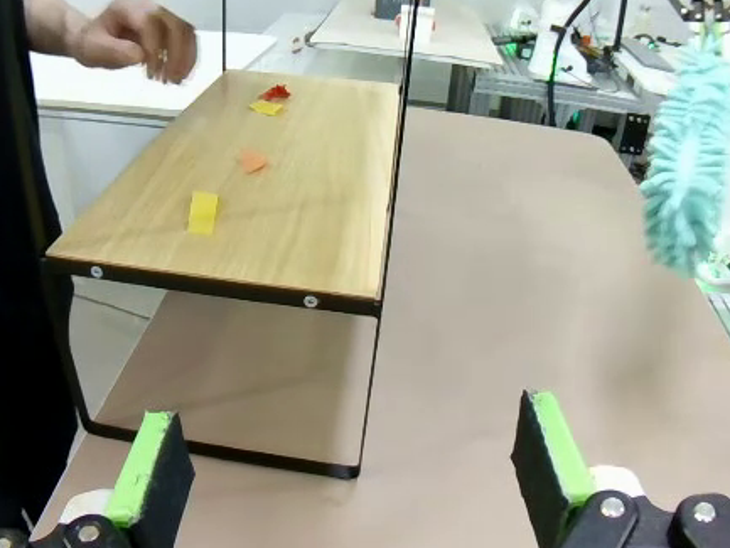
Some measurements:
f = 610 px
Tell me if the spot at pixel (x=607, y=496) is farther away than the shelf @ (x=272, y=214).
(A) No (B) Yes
(A) No
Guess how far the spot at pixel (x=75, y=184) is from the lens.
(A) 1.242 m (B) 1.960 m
(B) 1.960 m
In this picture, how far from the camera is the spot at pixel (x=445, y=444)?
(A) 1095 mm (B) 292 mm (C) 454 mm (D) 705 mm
(C) 454 mm
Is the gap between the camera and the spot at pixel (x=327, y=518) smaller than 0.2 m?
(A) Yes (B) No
(B) No
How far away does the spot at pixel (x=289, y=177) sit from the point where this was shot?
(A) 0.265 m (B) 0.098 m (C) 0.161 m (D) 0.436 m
(D) 0.436 m
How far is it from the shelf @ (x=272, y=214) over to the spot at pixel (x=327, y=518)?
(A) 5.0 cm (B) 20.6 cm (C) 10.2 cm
(B) 20.6 cm
